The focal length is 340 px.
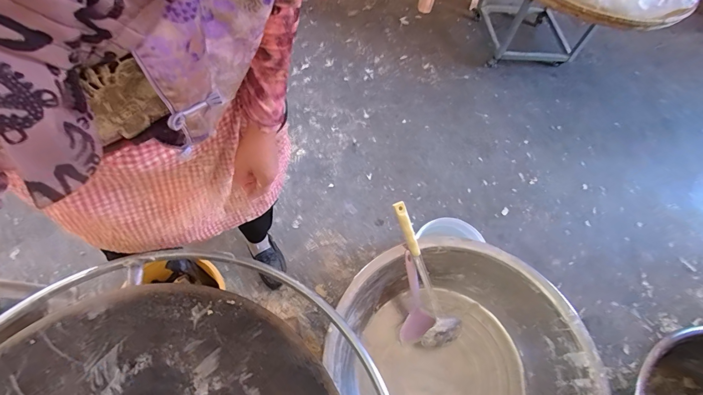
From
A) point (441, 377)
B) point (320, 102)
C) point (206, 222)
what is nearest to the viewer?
point (206, 222)

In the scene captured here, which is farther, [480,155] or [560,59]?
[560,59]

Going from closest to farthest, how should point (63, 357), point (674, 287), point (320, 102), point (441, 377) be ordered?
point (63, 357) < point (441, 377) < point (674, 287) < point (320, 102)

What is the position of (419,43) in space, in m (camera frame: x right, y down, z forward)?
(0.363, -0.823, 1.800)

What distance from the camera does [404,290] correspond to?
87.3cm

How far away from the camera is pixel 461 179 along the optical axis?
1.358 metres

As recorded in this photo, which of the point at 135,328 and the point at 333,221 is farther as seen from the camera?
the point at 333,221

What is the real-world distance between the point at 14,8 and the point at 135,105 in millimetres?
119

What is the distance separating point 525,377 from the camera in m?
0.797

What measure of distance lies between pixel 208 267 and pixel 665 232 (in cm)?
153.6

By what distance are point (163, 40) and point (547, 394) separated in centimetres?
93.9

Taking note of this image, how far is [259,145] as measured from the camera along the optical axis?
0.497m

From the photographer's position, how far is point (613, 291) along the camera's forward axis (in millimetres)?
1100

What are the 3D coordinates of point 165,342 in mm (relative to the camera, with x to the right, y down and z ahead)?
(-270, 212, 492)

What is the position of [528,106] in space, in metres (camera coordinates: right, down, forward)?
(0.819, -0.421, 1.560)

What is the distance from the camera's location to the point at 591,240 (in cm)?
120.5

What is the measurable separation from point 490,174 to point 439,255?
2.251 ft

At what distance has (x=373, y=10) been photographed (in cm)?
200.4

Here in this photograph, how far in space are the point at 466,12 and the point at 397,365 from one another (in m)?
1.884

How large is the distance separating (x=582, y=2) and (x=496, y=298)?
110.9 centimetres

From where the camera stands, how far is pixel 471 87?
1663mm

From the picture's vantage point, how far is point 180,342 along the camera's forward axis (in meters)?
0.494

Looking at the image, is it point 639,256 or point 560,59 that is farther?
point 560,59
